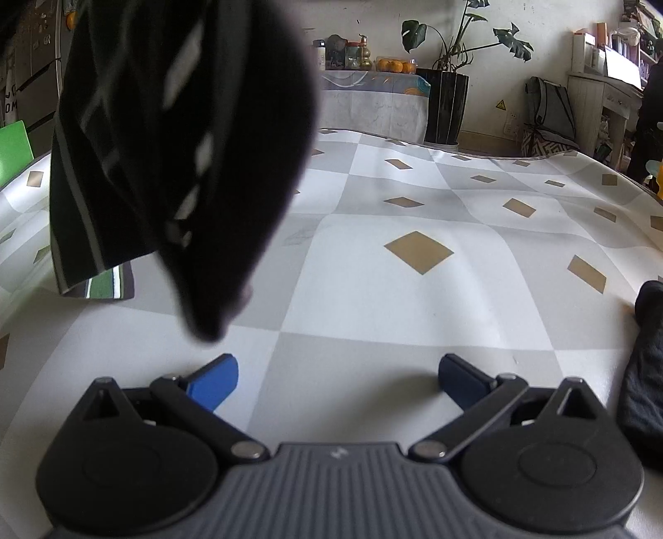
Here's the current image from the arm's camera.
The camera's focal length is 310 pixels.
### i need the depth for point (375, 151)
Roughly 58.4 centimeters.

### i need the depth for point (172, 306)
Roughly 19.0 centimeters.

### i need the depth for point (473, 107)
Roughly 150.7 centimeters.

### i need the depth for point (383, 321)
Roughly 18.2 centimeters.

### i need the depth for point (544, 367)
Roughly 14.9 centimeters.

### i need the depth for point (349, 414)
Roughly 13.6 centimeters.

